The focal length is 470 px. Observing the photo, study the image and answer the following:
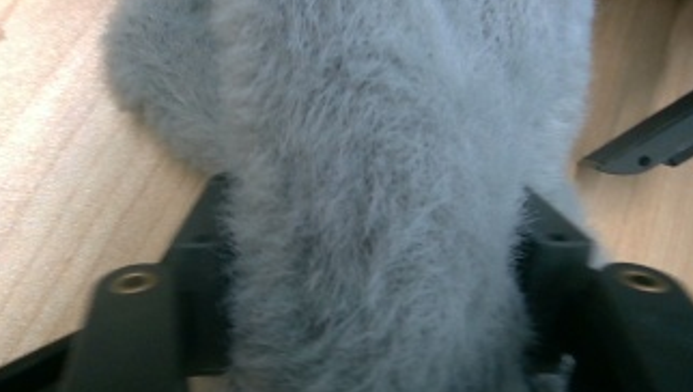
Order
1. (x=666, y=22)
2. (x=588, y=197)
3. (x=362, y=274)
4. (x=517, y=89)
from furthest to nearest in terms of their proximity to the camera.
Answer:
(x=666, y=22), (x=588, y=197), (x=517, y=89), (x=362, y=274)

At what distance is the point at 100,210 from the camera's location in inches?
3.84

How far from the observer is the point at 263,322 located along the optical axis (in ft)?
0.246

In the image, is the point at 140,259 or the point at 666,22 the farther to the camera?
the point at 666,22

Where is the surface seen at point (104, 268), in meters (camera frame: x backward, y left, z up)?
(-0.095, 0.051, -0.015)

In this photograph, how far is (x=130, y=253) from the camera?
0.320ft

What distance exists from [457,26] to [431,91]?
1.7 cm

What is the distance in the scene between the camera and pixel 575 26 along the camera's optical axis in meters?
0.108

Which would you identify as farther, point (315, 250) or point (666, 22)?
point (666, 22)

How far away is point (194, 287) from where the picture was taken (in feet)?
0.247

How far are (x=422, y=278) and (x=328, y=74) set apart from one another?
3.6 cm

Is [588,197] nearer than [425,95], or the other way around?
[425,95]

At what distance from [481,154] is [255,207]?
0.134 ft

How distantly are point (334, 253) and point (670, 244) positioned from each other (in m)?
0.146

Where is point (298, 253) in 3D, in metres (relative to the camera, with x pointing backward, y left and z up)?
(-0.075, 0.008, -0.009)

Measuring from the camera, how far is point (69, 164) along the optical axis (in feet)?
0.321

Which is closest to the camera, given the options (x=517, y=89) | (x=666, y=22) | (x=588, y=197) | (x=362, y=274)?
(x=362, y=274)

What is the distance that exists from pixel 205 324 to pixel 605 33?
18.2 centimetres

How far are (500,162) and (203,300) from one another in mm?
58

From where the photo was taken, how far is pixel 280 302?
0.075 metres

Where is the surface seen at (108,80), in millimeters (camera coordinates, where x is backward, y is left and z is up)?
(-99, 51, 25)

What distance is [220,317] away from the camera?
3.05 inches

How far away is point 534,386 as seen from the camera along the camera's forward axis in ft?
0.266
